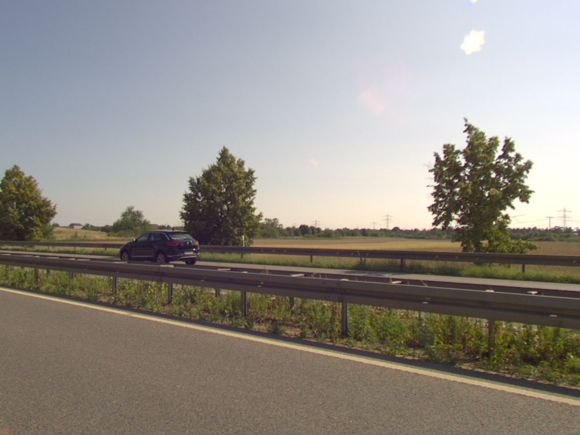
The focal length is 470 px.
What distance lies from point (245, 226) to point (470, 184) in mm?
13920

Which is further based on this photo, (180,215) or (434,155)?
(180,215)

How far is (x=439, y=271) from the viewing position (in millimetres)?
16634

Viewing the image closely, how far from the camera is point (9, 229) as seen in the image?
4461cm

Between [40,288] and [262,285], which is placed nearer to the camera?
[262,285]

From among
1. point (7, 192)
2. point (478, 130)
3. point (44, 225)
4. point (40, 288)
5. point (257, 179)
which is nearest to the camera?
point (40, 288)

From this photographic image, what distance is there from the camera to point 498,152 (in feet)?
69.1

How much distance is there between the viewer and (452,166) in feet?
64.7

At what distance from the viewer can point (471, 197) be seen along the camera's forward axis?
1981 cm

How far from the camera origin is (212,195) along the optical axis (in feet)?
103

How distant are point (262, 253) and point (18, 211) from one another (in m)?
36.2

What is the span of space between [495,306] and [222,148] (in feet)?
86.2

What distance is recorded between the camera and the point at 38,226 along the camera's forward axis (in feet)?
151

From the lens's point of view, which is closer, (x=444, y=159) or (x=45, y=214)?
(x=444, y=159)

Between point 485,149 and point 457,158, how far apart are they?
1322 millimetres

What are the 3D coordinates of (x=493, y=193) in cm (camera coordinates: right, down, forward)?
(809, -91, 1967)

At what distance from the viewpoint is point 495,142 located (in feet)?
67.1

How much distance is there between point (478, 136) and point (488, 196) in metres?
2.47

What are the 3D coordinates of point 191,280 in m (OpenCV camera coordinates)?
(-1.81, 1.11, 8.42)

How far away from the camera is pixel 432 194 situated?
69.6ft

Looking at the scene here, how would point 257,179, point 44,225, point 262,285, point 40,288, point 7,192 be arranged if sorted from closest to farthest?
point 262,285, point 40,288, point 257,179, point 7,192, point 44,225

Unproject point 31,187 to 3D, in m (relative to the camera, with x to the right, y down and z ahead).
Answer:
(-25.94, -2.97, 45.18)

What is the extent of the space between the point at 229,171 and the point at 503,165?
15.3 meters
